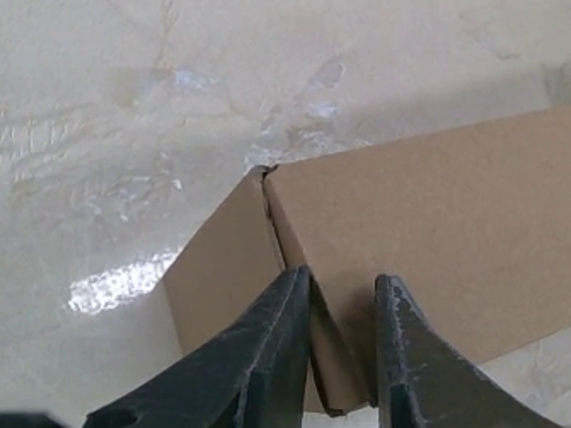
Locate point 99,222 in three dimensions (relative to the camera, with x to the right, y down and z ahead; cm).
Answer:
(-8.6, 0.4, 32.7)

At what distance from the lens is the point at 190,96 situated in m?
0.354

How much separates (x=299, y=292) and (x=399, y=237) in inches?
1.41

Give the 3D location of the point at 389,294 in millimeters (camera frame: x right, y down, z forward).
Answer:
(20, 15, 128)

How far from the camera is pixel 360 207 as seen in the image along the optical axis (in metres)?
0.164

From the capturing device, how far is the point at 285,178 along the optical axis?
162 millimetres

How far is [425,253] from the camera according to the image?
0.163m

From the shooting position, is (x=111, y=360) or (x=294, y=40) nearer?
(x=111, y=360)

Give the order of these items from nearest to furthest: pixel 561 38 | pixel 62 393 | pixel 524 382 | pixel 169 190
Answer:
pixel 62 393
pixel 169 190
pixel 524 382
pixel 561 38

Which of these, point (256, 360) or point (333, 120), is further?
point (333, 120)

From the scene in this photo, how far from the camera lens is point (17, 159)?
32.4 centimetres

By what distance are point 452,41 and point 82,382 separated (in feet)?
0.939

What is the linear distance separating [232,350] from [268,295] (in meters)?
0.029

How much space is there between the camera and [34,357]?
12.09 inches

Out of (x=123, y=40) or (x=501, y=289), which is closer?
(x=501, y=289)

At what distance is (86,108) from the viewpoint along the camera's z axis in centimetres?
33.8

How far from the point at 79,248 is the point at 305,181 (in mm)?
188

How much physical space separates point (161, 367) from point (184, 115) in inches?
4.94

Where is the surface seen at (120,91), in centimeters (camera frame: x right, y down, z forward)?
(-8.2, -6.2, 34.4)

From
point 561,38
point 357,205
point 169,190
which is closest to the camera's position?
point 357,205

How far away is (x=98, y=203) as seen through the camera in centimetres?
32.9

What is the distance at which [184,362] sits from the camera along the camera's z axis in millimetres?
97

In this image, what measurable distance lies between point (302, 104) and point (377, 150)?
20.4 centimetres
